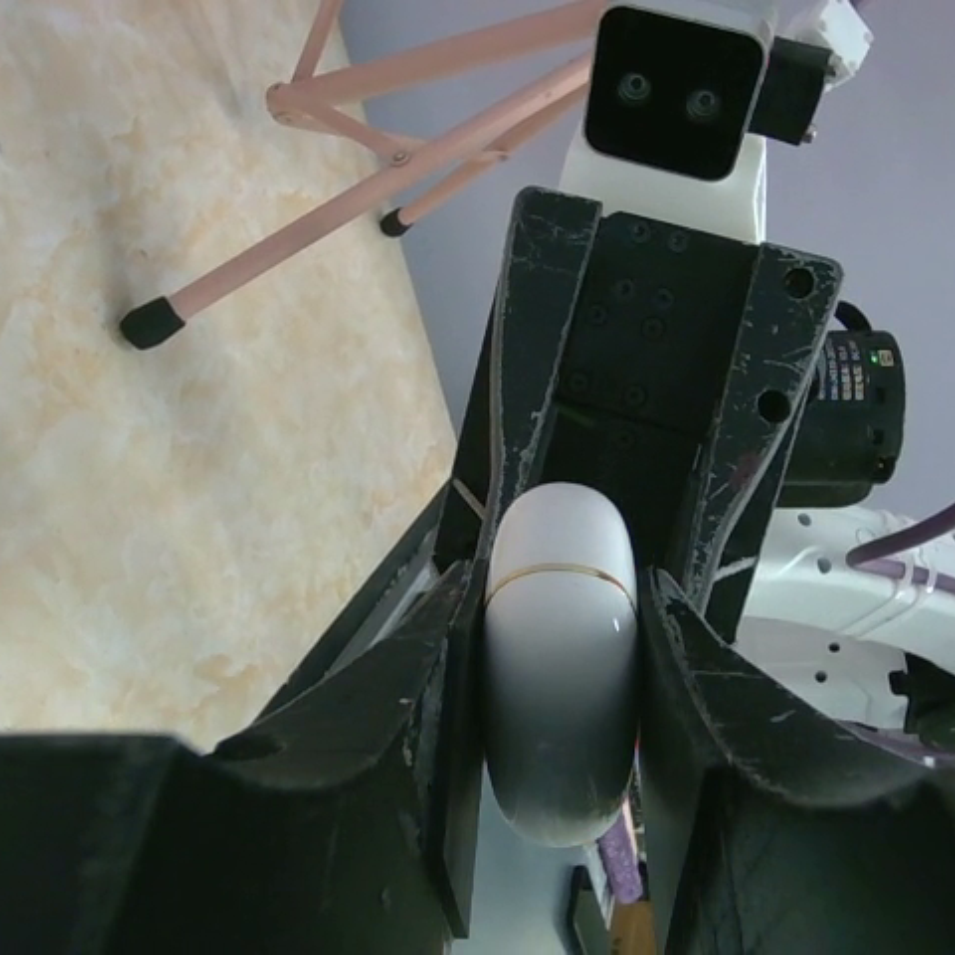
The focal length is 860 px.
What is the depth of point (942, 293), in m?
0.715
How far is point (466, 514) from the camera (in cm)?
22.2
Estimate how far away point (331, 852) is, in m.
0.048
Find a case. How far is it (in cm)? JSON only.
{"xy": [560, 677], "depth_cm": 11.1}
